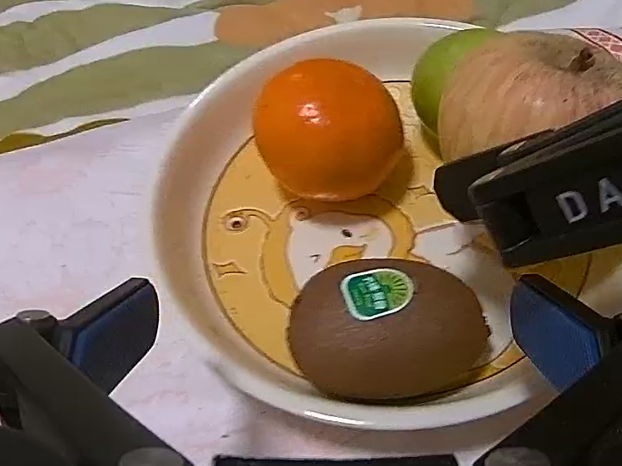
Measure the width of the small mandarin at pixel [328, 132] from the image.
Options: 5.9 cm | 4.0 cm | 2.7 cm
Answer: 5.9 cm
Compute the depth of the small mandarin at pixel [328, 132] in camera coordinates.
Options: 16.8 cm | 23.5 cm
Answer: 23.5 cm
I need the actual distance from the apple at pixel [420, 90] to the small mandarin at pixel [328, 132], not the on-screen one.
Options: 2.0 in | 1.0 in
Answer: 2.0 in
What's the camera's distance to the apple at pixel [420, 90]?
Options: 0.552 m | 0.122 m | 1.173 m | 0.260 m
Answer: 0.260 m
